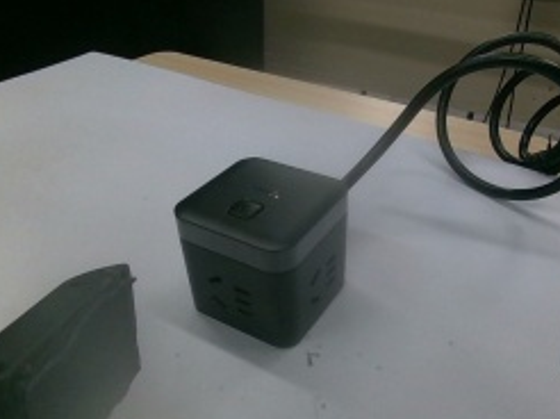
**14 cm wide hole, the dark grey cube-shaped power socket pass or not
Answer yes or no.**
yes

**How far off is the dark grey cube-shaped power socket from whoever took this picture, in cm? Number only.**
20.1

